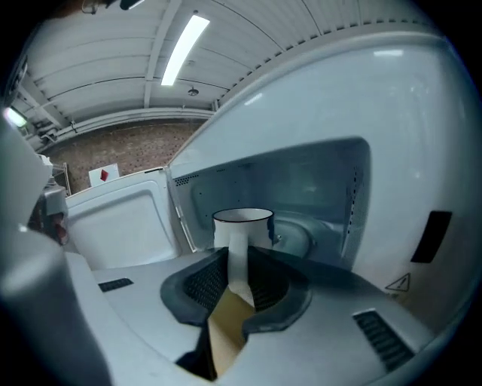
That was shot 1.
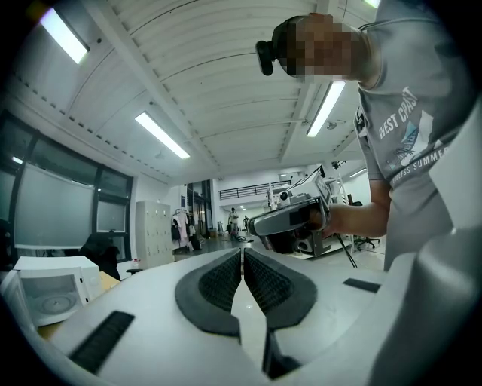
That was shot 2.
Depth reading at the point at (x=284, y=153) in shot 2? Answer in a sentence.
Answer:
Its depth is about 291 centimetres.
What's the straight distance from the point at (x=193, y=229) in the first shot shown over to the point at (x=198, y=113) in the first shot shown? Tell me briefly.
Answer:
About 323 centimetres.
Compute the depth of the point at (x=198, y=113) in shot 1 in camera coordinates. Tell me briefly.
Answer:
Close to 255 centimetres.
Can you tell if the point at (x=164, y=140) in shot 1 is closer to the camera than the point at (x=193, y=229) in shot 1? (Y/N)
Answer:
N.
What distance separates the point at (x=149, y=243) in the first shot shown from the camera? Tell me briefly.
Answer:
22 centimetres.
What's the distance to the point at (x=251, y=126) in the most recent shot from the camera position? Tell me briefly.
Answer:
Around 204 centimetres.
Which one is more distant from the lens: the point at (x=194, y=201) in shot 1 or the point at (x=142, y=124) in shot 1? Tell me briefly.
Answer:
The point at (x=142, y=124) in shot 1, I'd say.
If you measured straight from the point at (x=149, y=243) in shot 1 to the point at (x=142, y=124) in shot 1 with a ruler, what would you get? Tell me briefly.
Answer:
Straight line: 315 centimetres.
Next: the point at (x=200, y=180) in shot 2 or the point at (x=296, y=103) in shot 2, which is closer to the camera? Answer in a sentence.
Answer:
It looks like the point at (x=296, y=103) in shot 2 is nearer.
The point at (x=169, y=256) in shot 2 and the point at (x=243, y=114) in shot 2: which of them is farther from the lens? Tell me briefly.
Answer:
Farther: the point at (x=169, y=256) in shot 2
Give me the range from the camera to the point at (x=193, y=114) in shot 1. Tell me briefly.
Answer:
Approximately 252 centimetres.
